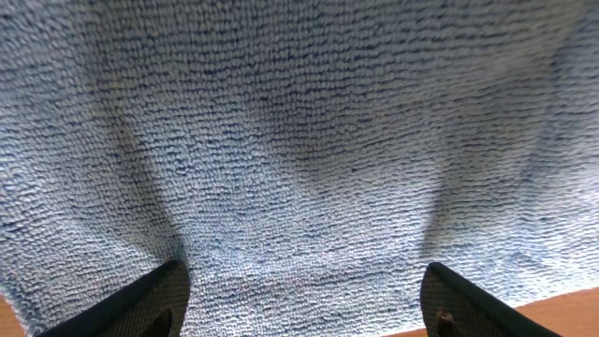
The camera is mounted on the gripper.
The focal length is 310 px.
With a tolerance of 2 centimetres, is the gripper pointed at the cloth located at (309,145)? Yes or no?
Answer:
no
